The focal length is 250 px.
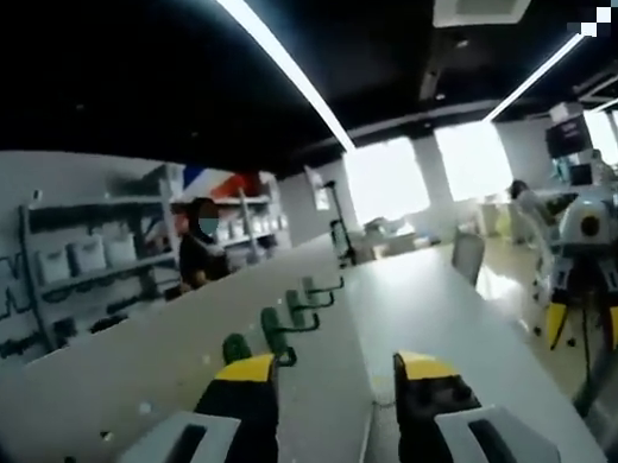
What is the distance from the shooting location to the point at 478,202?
4.367 metres

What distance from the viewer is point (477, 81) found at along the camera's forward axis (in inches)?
122.43

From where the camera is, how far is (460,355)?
47.6 centimetres

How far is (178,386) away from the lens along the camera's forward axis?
95 mm

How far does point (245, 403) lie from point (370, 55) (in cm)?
336.2

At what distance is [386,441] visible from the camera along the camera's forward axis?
1.020ft

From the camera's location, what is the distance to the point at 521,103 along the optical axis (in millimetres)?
3678

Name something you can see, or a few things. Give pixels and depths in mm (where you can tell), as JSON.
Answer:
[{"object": "long white counter", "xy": [447, 316], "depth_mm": 696}, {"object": "white pegboard mounting plate", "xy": [126, 387]}]

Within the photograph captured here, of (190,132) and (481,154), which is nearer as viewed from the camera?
(190,132)

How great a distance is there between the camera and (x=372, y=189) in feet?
16.690

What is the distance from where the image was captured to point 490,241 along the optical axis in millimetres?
4321

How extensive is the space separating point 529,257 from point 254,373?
4.350 metres

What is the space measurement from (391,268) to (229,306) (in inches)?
60.19

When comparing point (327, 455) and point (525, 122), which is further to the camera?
point (525, 122)

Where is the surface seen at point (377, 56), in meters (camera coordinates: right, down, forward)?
(0.793, -2.198, 2.520)

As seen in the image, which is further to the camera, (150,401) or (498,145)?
(498,145)

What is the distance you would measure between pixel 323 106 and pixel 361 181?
249.4cm

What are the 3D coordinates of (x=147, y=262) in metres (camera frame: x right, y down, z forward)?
(-1.628, 0.299, 2.160)
